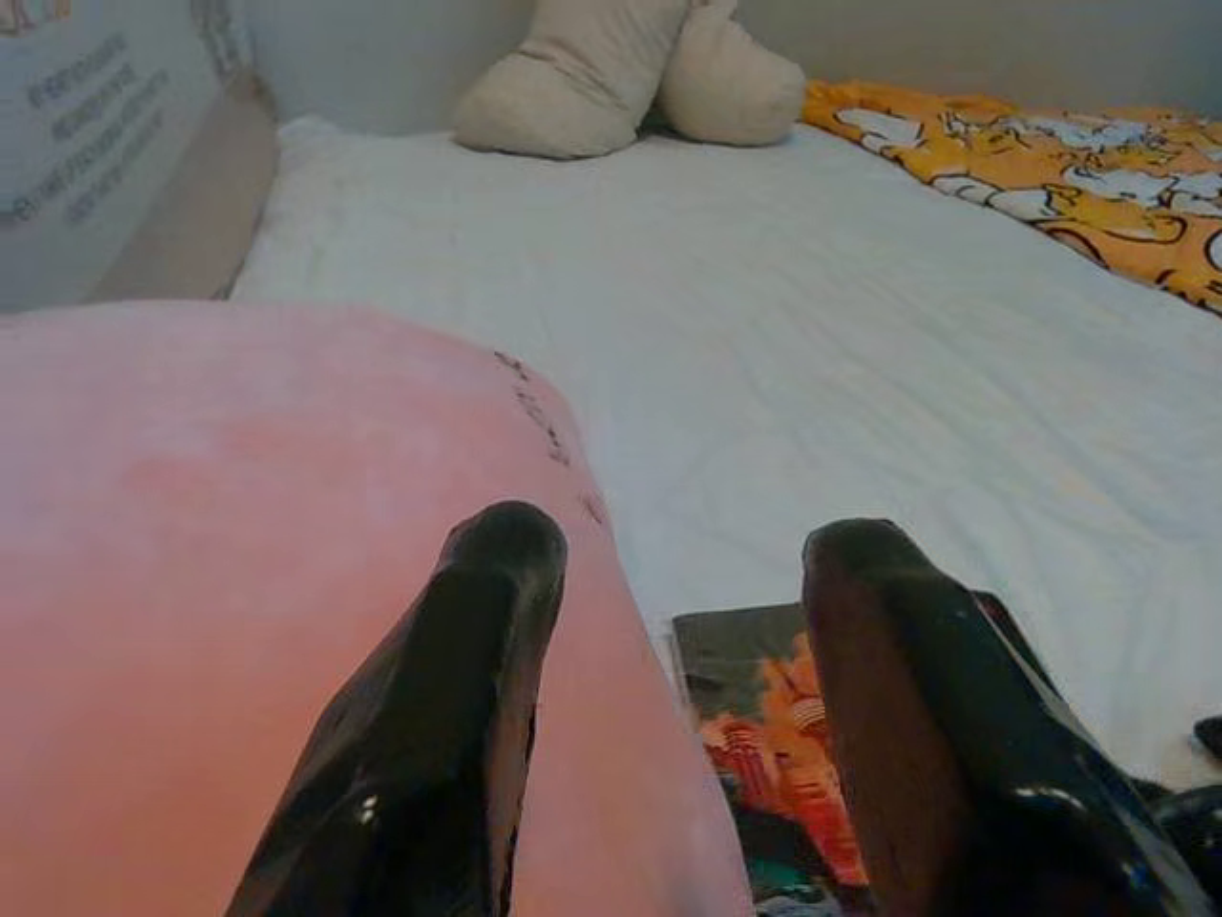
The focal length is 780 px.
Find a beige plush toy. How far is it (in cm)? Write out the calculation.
Pixel: (569, 96)
Endpoints: (482, 79), (802, 79)
Span in pixels = 802 - 482 = 320 px
Real span ≈ 41.1 cm
Depth = focal length · real span / span in pixels = 780 · 41.1 / 320 = 100.2 cm
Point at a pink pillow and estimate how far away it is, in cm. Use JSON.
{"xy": [235, 486], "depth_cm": 17.1}
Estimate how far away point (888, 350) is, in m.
0.570
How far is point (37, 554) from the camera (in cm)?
14.3
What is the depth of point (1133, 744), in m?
0.298
